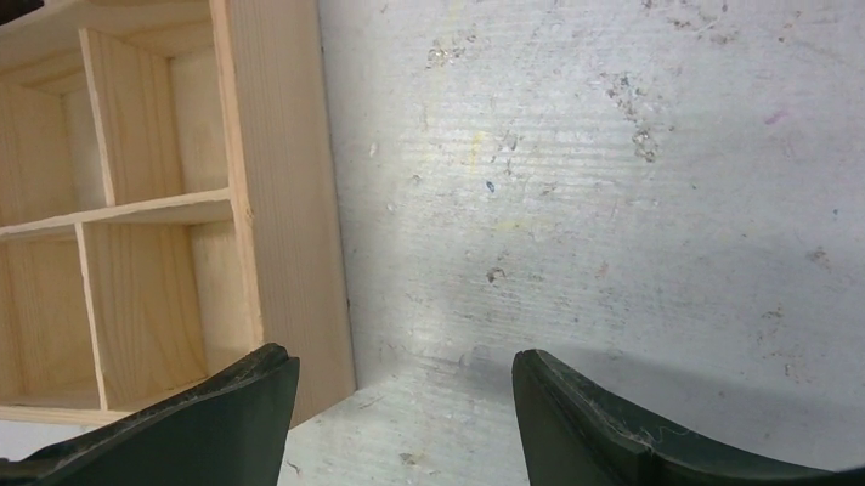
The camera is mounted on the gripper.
Can you confirm the wooden tray @ <131, 112> lies to the right of the end effector?
A: No
B: Yes
Answer: A
1.9 in forward along the gripper axis — would that still leave it short of the wooden tray @ <131, 112>?
A: Yes
B: No
Answer: A
